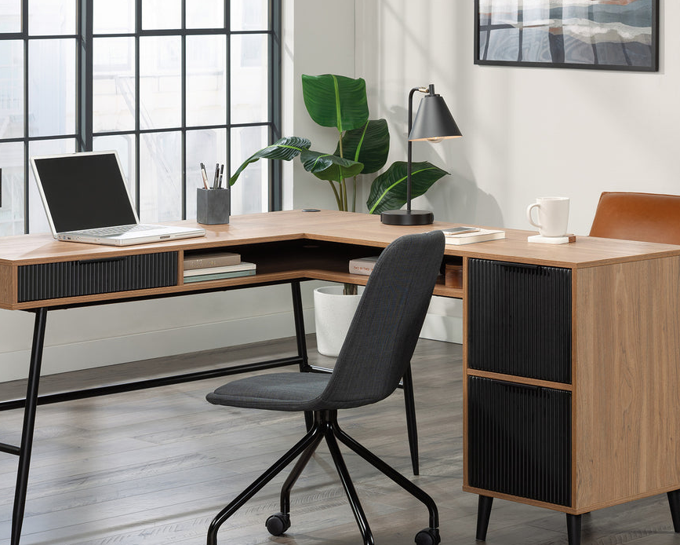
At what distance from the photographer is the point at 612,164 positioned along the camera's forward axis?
22.0ft

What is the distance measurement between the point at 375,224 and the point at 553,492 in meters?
1.31

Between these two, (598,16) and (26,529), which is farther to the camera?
(598,16)

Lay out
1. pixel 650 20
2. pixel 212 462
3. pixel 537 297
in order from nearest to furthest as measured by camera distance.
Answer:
1. pixel 537 297
2. pixel 212 462
3. pixel 650 20

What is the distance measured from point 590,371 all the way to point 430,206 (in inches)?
150

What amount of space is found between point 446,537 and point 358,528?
376 mm

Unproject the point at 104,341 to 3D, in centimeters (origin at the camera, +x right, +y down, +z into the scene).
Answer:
(-116, 34, 687)

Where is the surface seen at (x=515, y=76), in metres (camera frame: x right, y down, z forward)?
(0.88, -0.98, 7.09)

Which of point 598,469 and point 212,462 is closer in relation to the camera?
point 598,469

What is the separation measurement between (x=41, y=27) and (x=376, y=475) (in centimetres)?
298

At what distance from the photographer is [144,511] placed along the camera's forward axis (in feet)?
14.6

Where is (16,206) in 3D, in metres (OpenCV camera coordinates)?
(-1.53, -0.31, 6.61)

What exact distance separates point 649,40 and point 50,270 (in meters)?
3.55

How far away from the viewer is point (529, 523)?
432cm

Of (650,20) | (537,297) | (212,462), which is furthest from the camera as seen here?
(650,20)

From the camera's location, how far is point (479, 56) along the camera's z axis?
7.25m

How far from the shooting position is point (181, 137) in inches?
287

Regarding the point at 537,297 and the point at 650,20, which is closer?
the point at 537,297

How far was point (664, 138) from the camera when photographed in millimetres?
6500

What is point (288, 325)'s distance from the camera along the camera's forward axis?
7679 mm

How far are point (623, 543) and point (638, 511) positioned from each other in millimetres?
341

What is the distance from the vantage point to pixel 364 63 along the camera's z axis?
25.7 feet

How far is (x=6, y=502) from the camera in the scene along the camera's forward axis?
179 inches
